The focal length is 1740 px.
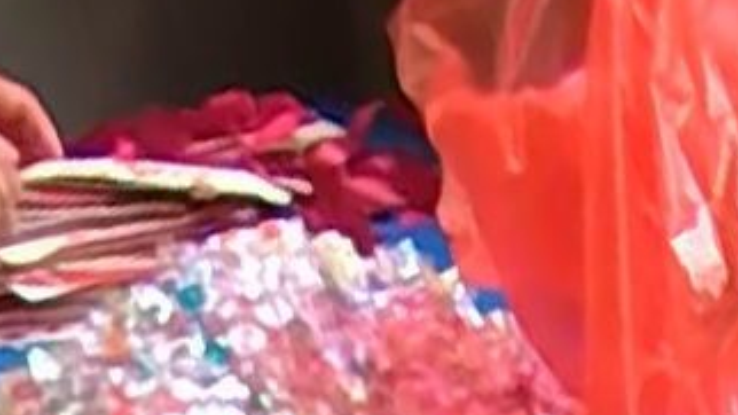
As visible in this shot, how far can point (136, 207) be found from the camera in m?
1.110

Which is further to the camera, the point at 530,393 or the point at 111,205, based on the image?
the point at 111,205

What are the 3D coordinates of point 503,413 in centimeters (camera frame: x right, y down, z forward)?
(6.0, 9.2, 77.0)

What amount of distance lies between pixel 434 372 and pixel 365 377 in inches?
1.20

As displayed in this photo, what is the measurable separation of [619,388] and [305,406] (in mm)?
167

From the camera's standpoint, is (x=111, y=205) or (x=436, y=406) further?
(x=111, y=205)

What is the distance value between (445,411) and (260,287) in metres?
0.105

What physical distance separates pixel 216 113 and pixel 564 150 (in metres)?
0.737

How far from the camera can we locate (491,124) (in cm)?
69.4

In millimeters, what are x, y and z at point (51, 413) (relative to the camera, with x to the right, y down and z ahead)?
(-137, 89, 763)

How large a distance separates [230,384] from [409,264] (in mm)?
212

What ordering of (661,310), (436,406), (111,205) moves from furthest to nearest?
(111,205)
(436,406)
(661,310)

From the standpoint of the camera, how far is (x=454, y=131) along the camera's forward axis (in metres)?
0.695

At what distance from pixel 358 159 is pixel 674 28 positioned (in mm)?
678

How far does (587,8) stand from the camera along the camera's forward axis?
2.240ft

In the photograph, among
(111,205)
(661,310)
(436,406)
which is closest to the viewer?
(661,310)

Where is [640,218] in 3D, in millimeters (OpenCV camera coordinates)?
(100, 4, 633)

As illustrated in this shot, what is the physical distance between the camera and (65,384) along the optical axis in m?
0.768

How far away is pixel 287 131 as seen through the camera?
55.95 inches

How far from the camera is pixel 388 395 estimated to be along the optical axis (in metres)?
0.752

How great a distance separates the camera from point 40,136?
1.189 m

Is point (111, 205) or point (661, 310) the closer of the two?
point (661, 310)

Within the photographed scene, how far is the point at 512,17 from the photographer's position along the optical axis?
665 mm
